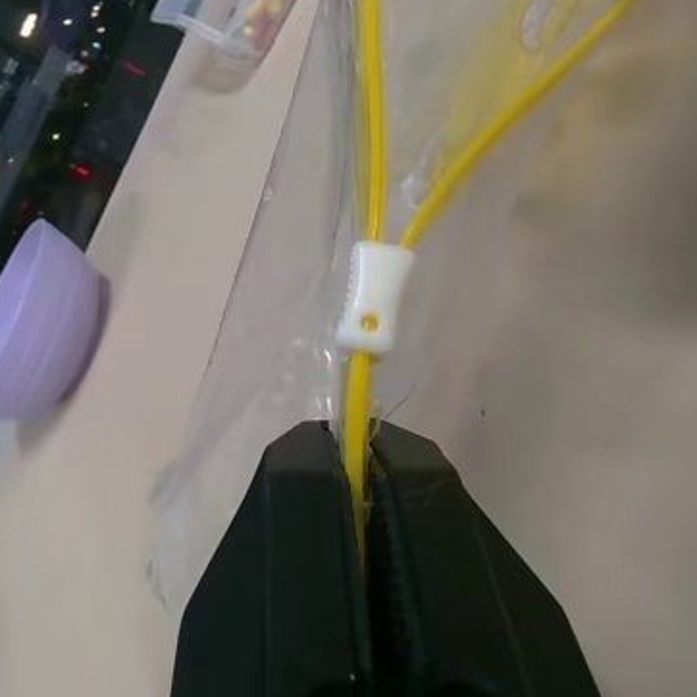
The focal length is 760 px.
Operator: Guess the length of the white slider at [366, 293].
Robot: I make the white slider at [366, 293] about 12 mm.
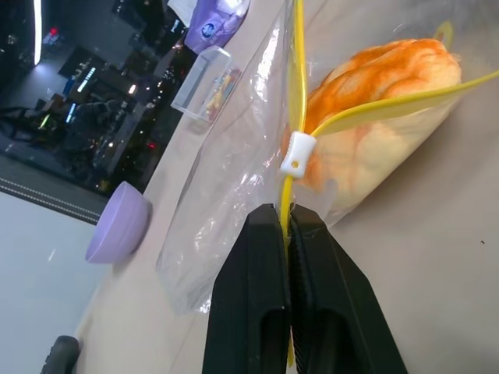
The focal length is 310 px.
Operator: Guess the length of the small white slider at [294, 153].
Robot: I make the small white slider at [294, 153] about 12 mm.
